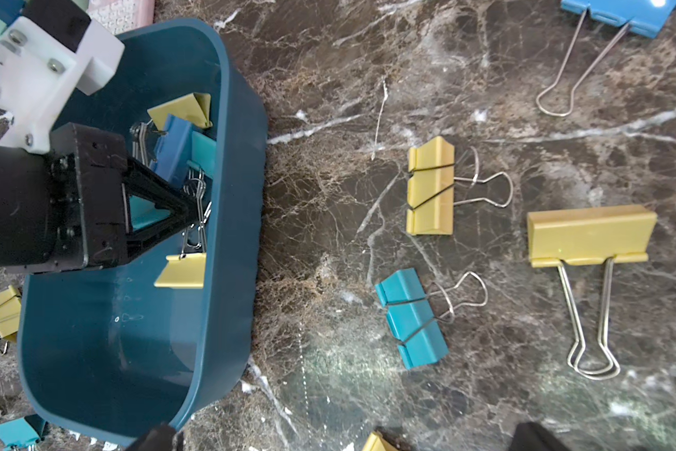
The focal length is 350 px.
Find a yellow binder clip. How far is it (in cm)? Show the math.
Pixel: (593, 236)
Edges: (591, 208), (602, 379)
Span in the image = sqrt((602 - 591)^2 + (379 - 208)^2) = 171 px
Physical span: about 8.2 cm
Depth = focal length * physical span / span in the image = 350 * 8.2 / 171 = 16.8 cm
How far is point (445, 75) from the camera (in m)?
0.225
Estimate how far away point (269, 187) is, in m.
0.263
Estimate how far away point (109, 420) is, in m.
0.218
